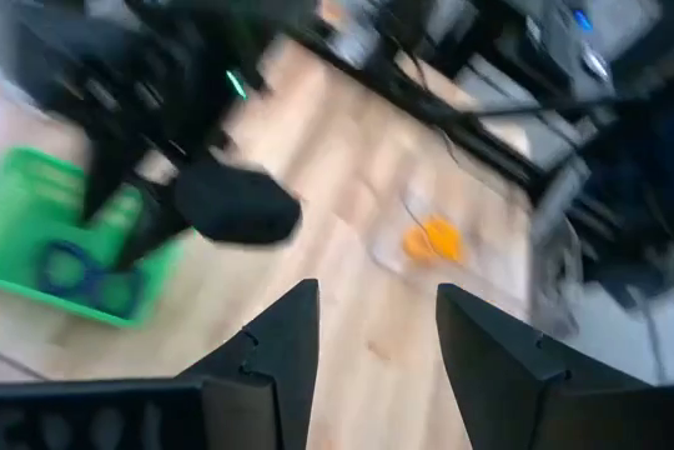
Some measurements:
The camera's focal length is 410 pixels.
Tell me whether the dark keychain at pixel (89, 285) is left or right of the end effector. Left.
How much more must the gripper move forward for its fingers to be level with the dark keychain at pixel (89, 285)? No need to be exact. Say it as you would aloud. Two hundred seventeen millimetres.
